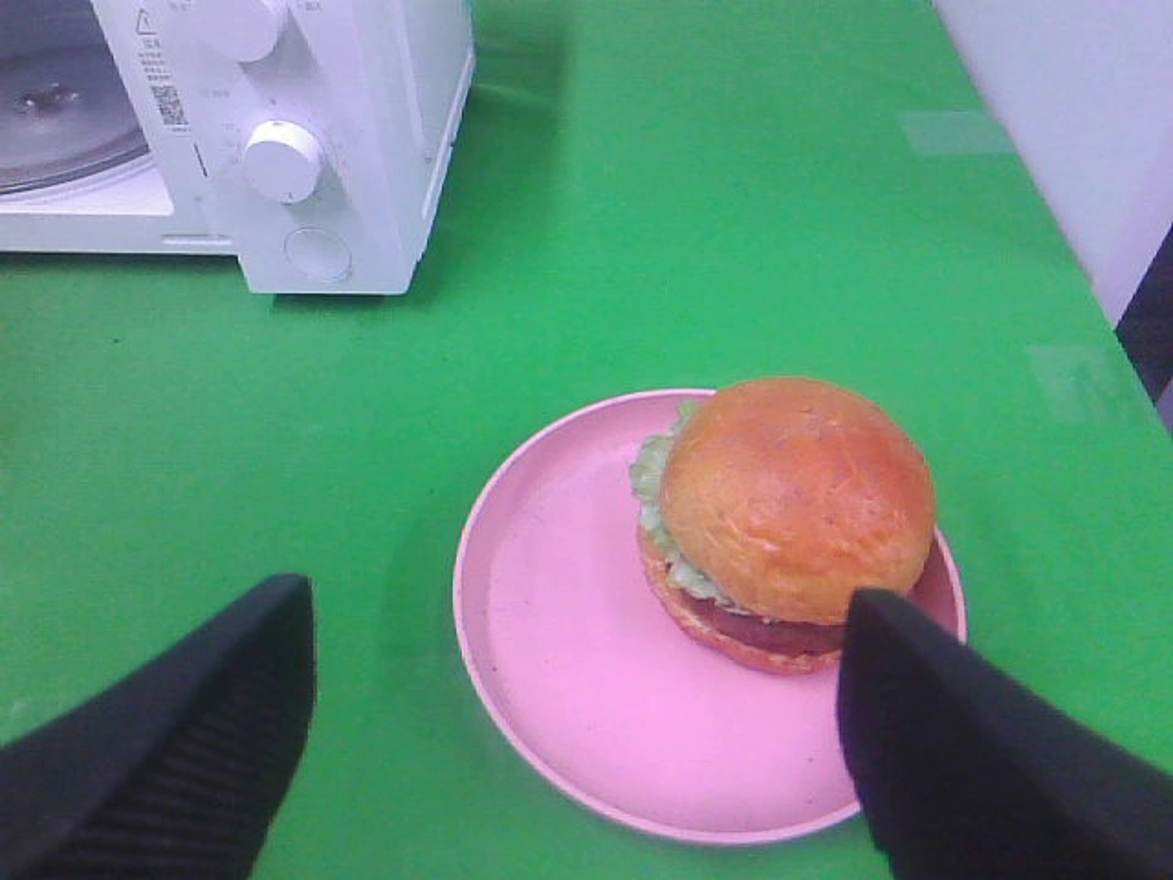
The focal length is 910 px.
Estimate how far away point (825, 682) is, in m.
0.366
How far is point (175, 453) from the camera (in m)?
0.461
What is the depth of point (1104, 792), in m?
0.075
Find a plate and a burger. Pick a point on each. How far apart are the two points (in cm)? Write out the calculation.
Plate: at (552, 642), depth ~ 37.9 cm
Burger: at (790, 519), depth ~ 31.7 cm
Gap in the image plane ~ 10.3 cm
Depth gap = 37.9 - 31.7 = 6.2 cm
Straight-line distance = sqrt(gap in the image plane**2 + depth gap**2) = sqrt(10.3**2 + 6.2**2) = 12.0 cm
